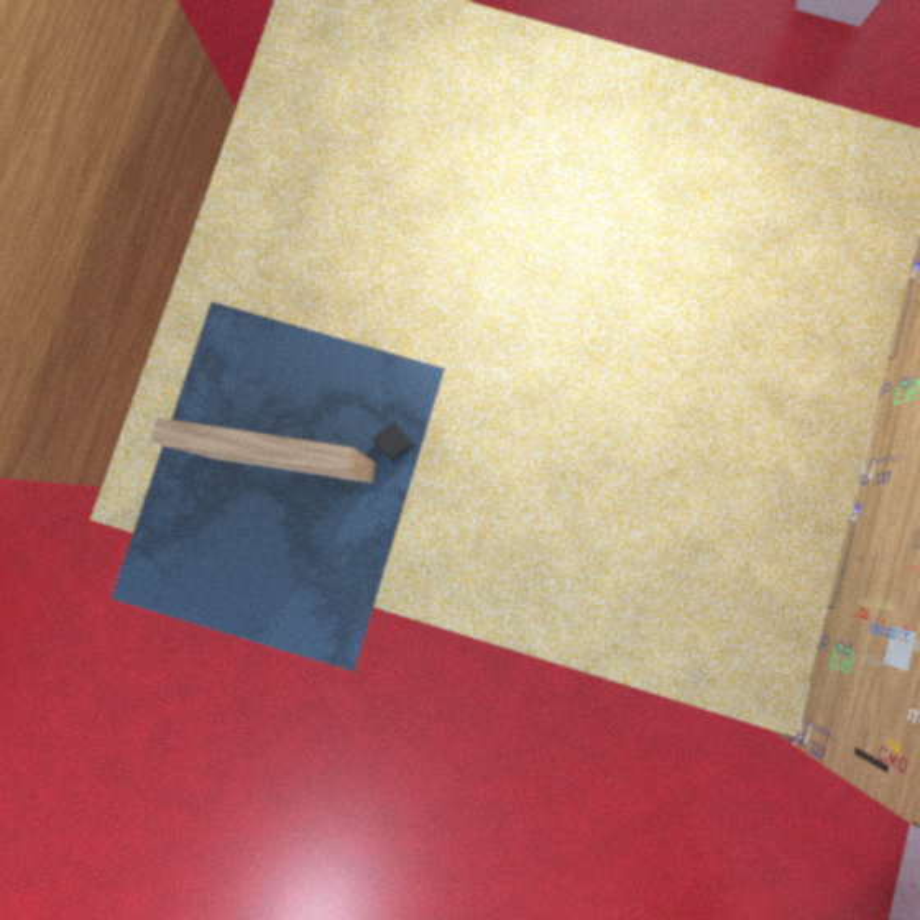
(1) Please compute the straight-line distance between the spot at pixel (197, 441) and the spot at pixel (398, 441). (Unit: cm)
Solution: roughly 25 centimetres
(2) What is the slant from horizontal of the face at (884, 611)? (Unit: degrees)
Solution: roughly 90 deg
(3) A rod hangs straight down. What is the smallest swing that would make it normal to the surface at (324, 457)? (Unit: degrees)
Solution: roughly 0 deg
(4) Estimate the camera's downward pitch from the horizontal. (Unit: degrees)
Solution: roughly 85 deg
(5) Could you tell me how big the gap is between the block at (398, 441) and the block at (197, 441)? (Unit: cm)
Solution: roughly 2 centimetres
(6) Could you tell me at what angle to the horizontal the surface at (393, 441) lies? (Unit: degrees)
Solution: roughly 1 deg
